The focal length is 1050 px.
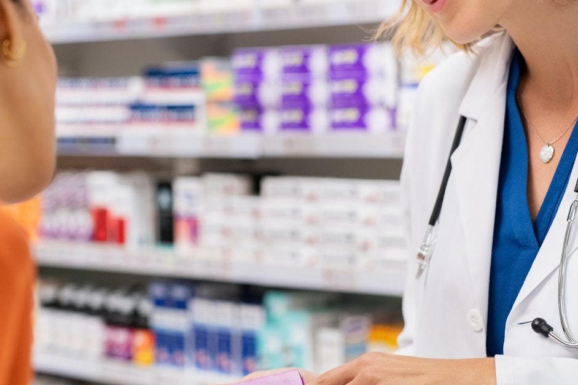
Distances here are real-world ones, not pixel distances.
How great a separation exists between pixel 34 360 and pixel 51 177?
3.35 meters

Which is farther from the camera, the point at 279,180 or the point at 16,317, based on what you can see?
the point at 279,180

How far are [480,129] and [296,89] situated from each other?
4.97 ft

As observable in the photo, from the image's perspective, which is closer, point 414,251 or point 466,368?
point 466,368

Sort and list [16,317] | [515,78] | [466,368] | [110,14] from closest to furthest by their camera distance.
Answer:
1. [16,317]
2. [466,368]
3. [515,78]
4. [110,14]

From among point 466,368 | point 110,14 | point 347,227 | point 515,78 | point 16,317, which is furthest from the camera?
point 110,14

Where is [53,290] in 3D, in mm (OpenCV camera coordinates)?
(-959, 398, 4254)

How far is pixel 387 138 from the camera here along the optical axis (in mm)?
3057

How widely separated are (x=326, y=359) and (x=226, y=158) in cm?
104

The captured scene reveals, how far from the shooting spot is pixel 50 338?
414cm

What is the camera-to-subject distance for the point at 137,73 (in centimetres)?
443

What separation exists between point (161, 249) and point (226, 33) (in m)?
0.95

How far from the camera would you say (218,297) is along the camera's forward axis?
12.2ft

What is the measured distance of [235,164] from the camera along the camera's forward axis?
4.03 m

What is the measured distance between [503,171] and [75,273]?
325cm

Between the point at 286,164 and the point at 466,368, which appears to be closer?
the point at 466,368

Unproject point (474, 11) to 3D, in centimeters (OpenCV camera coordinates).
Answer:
(30, -29, 167)

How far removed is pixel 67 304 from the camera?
13.6 ft

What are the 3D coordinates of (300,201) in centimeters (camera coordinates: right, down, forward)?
(4, 3, 337)

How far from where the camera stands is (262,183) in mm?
3503

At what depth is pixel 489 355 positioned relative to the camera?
1769mm

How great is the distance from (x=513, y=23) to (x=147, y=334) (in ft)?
7.90

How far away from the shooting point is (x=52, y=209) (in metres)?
4.15
